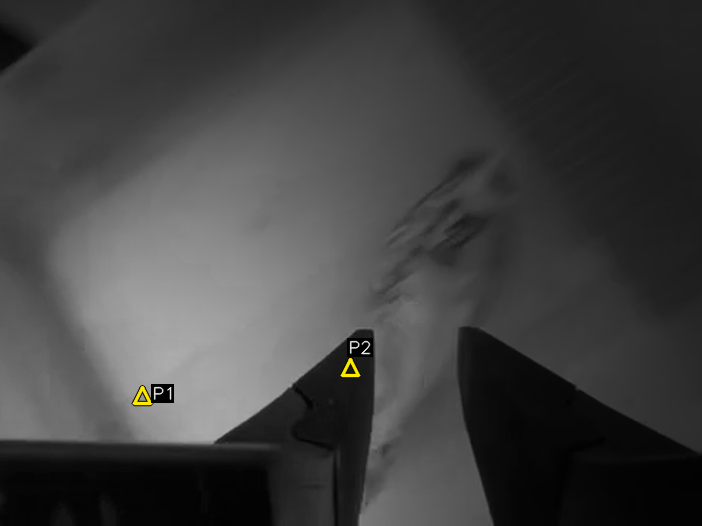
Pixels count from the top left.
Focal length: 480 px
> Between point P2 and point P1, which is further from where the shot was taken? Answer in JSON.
{"result": "point P1"}
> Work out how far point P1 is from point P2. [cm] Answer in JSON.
{"result_cm": 14.8}
